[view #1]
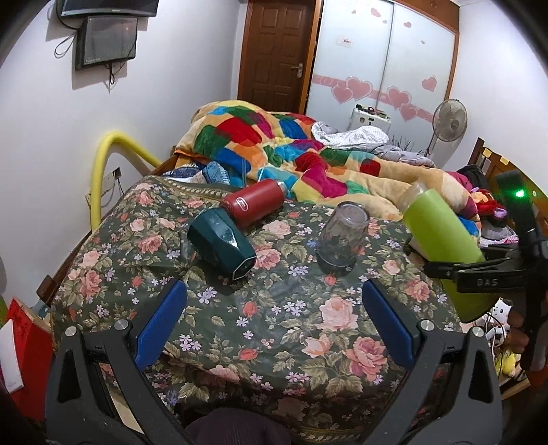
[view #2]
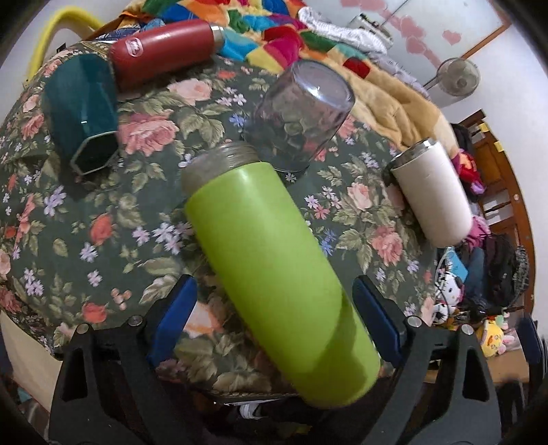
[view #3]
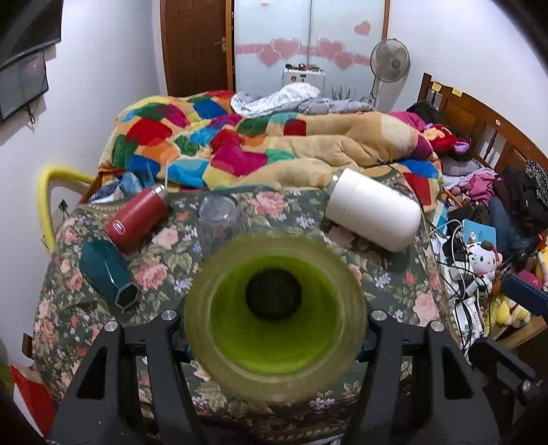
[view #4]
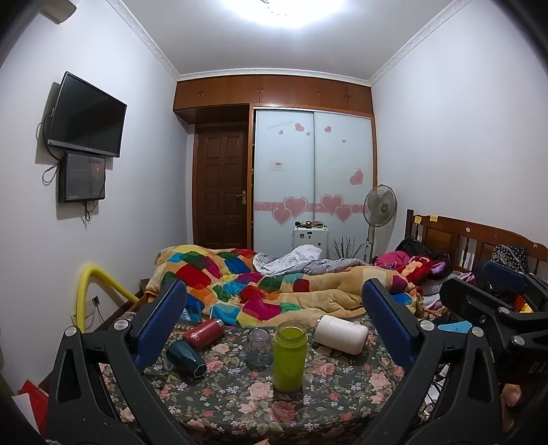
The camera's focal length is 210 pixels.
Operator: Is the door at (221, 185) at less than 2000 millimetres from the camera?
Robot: Nope
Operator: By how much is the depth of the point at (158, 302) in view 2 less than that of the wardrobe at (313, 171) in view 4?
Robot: 2290 millimetres
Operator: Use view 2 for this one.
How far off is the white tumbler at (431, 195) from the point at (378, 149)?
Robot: 100 millimetres
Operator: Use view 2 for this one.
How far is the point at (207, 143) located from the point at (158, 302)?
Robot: 133 millimetres
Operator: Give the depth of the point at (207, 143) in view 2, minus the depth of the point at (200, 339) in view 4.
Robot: -296 millimetres
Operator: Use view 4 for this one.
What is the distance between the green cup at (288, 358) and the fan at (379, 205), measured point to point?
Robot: 1896 millimetres
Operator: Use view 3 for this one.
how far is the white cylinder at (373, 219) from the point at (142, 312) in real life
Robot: 337 millimetres
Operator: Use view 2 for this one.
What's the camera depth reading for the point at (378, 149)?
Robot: 259 millimetres
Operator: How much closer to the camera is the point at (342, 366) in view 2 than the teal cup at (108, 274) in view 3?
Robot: 109 millimetres
